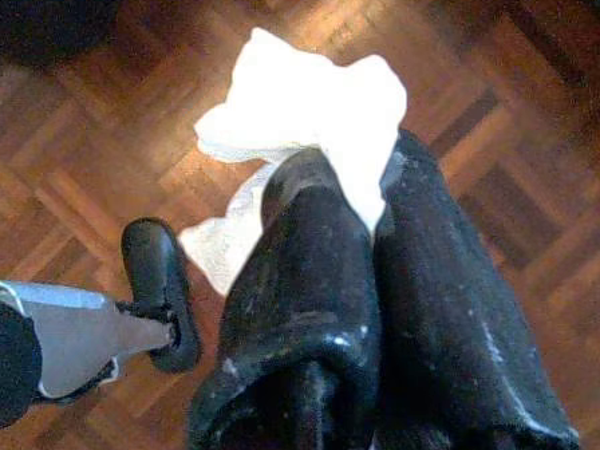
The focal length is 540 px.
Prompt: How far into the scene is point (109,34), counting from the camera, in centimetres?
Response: approx. 66.8 cm

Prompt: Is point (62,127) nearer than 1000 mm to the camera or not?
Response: yes

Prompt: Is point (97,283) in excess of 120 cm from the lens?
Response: no

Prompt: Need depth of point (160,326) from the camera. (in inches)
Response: approx. 24.3 in

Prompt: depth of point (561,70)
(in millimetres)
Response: approx. 622 mm

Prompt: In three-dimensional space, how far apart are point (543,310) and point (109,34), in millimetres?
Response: approx. 638 mm

